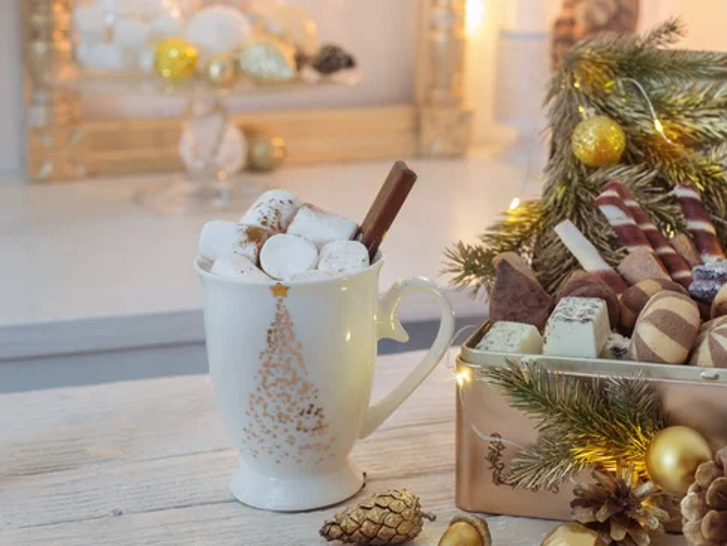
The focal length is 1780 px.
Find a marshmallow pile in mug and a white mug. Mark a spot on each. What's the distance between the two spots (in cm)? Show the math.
Marshmallow pile in mug: at (283, 243), depth ≈ 77.5 cm
White mug: at (305, 379), depth ≈ 77.1 cm
Difference across the image ≈ 6.0 cm
Depth difference = 77.5 - 77.1 = 0.4 cm
Straight-line distance = sqrt(difference across the image^2 + depth difference^2) = sqrt(6.0^2 + 0.4^2) = 6.0 cm
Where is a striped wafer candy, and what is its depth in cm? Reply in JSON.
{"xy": [654, 237], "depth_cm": 88.4}
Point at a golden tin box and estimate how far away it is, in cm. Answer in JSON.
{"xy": [670, 382], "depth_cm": 75.0}
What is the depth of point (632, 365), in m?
0.753
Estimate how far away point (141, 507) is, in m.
0.792
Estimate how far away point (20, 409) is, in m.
0.905
